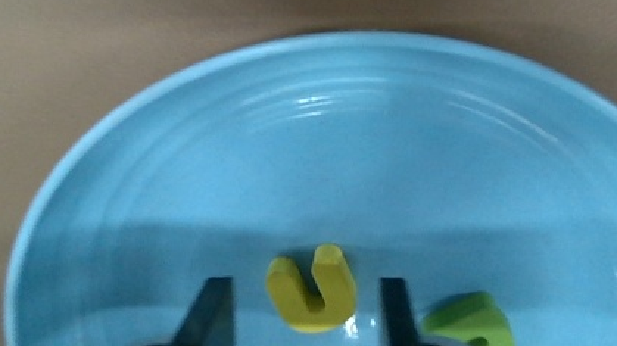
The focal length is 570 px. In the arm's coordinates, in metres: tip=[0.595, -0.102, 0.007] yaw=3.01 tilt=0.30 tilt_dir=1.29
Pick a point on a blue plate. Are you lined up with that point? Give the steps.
Blue plate: at (380, 133)
Where the gripper would land: (304, 307)
Error right in the image ≈ 0.021 m
Error up in the image ≈ 0.052 m
Image right, in the arm's axes = (cos(yaw), sin(yaw)) = (cos(3.01), sin(3.01)) = (-0.991, 0.131)
Image up, in the arm's axes = (-sin(yaw), cos(yaw)) = (-0.131, -0.991)
Move = error right · image right + error up · image up = 0.021 · (-0.991, 0.131) + 0.052 · (-0.131, -0.991) = (-0.028, -0.049) m
Goal = tip + move = (0.595, -0.102) + (-0.028, -0.049) = (0.567, -0.151) m
Distance to move = √((-0.028)² + (-0.049)²) = 0.056 m
Lined up (within 0.02 m)? 0.056 ≥ 0.02, so no
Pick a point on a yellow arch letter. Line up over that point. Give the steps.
Yellow arch letter: at (309, 290)
Where the gripper would land: (304, 307)
Error right in the image ≈ 0.001 m
Error up in the image ≈ 0.000 m
Image right, in the arm's axes = (cos(yaw), sin(yaw)) = (cos(3.01), sin(3.01)) = (-0.991, 0.131)
Image up, in the arm's axes = (-sin(yaw), cos(yaw)) = (-0.131, -0.991)
Move = error right · image right + error up · image up = 0.001 · (-0.991, 0.131) + 0.000 · (-0.131, -0.991) = (-0.001, 0.000) m
Goal = tip + move = (0.595, -0.102) + (-0.001, 0.000) = (0.594, -0.102) m
Distance to move = √((-0.001)² + 0.000²) = 0.001 m
Lined up before moving (within 0.02 m)? 0.001 < 0.02, so yes
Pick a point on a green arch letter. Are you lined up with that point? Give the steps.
Green arch letter: at (482, 327)
Where the gripper would land: (304, 307)
Error right in the image ≈ 0.053 m
Error up in the image ≈ -0.008 m
Image right, in the arm's axes = (cos(yaw), sin(yaw)) = (cos(3.01), sin(3.01)) = (-0.991, 0.131)
Image up, in the arm's axes = (-sin(yaw), cos(yaw)) = (-0.131, -0.991)
Move = error right · image right + error up · image up = 0.053 · (-0.991, 0.131) + (-0.008) · (-0.131, -0.991) = (-0.051, 0.015) m
Goal = tip + move = (0.595, -0.102) + (-0.051, 0.015) = (0.544, -0.087) m
Distance to move = √((-0.051)² + 0.015²) = 0.053 m
Lined up (within 0.02 m)? 0.053 ≥ 0.02, so no
